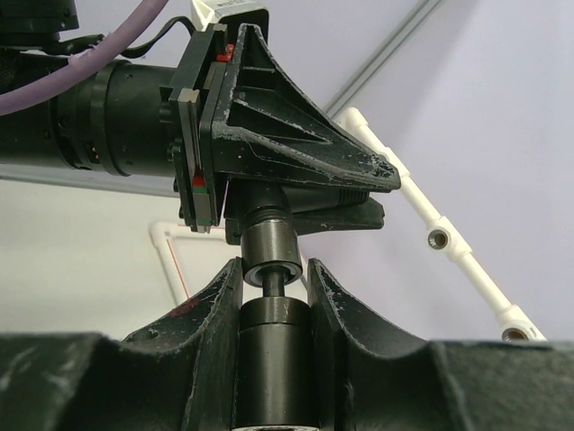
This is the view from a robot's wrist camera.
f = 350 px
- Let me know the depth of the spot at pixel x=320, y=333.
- It's roughly 0.08 metres from the lens.
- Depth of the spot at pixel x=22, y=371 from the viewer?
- Its depth is about 0.03 metres.
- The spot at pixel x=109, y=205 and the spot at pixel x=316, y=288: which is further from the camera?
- That's the spot at pixel x=109, y=205.
